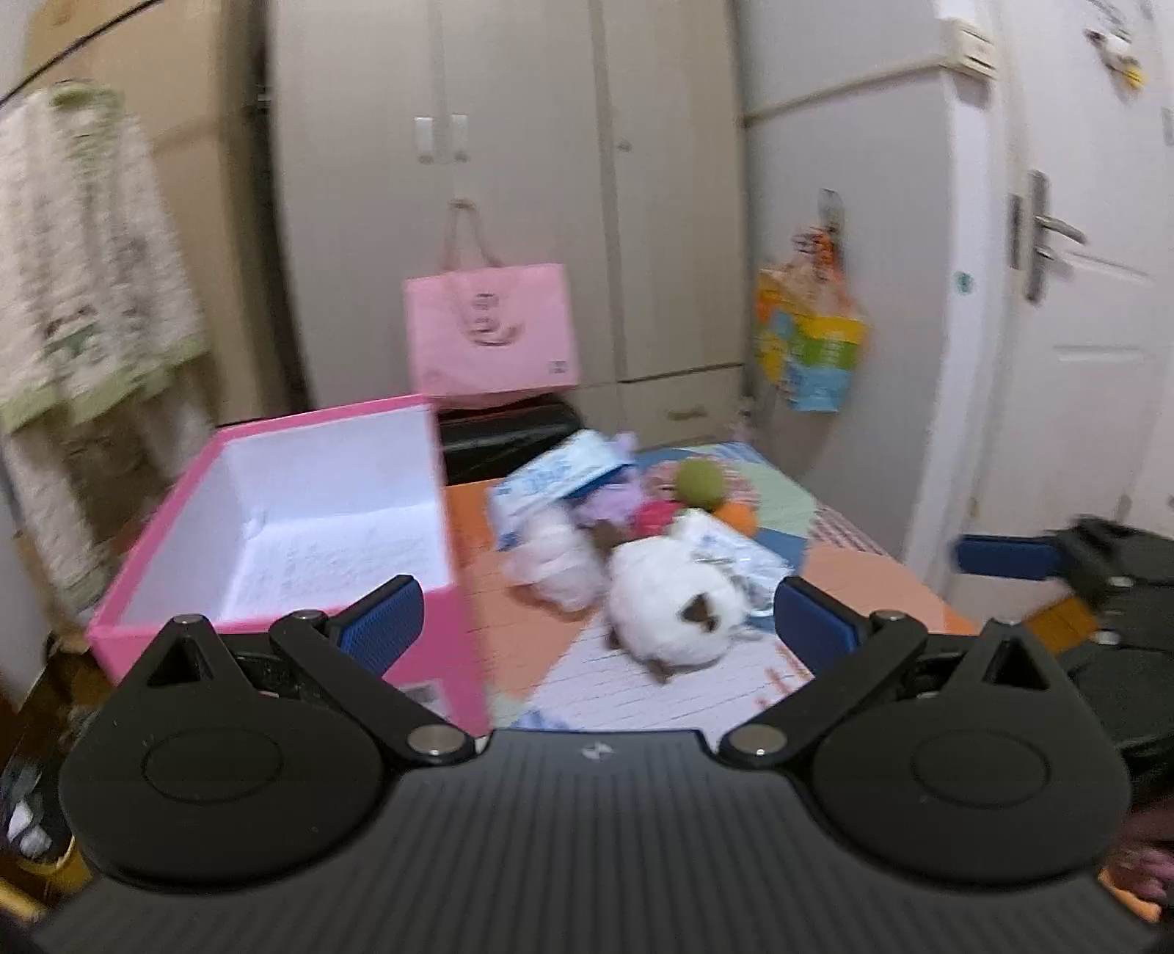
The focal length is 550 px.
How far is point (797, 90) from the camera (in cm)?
92.5
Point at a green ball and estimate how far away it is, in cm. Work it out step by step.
Position in the image: (698, 485)
Opposite edges: (675, 479), (725, 488)
Apparent span = √((725 − 675)² + (488 − 479)²) = 51 px
Real span ≈ 4.0 cm
Distance = focal length × real span / apparent span = 550 × 4.0 / 51 = 43.1 cm
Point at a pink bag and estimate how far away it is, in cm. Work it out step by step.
Position in the image: (491, 336)
Opposite edges: (406, 314), (566, 288)
Apparent span = √((566 − 406)² + (314 − 288)²) = 162 px
Real span ≈ 32.1 cm
Distance = focal length × real span / apparent span = 550 × 32.1 / 162 = 109.0 cm
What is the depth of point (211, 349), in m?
1.048
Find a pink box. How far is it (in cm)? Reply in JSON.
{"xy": [303, 511], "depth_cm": 46.8}
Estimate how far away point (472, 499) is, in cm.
51.8
